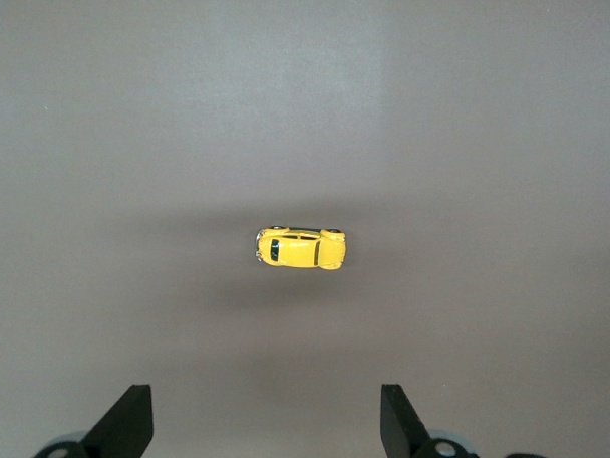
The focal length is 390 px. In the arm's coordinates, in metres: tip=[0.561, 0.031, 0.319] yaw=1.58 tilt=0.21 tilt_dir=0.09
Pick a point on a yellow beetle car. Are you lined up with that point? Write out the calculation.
Yellow beetle car: pixel (281, 246)
Spot straight below the gripper: (278, 219)
Gap right in the picture ≈ 0.003 m
Gap up in the picture ≈ -0.025 m
Picture right, in the arm's axes = (cos(yaw), sin(yaw)) = (cos(1.58), sin(1.58)) = (-0.009, 1.000)
Picture up, in the arm's axes = (-sin(yaw), cos(yaw)) = (-1.000, -0.009)
Move = gap right · picture right + gap up · picture up = 0.003 · (-0.009, 1.000) + (-0.025) · (-1.000, -0.009) = (0.025, 0.003) m
New position = tip + move = (0.561, 0.031) + (0.025, 0.003) = (0.586, 0.034) m
Distance to move = √(0.025² + 0.003²) = 0.025 m
Lined up (within 0.02 m)? 0.025 ≥ 0.02, so no
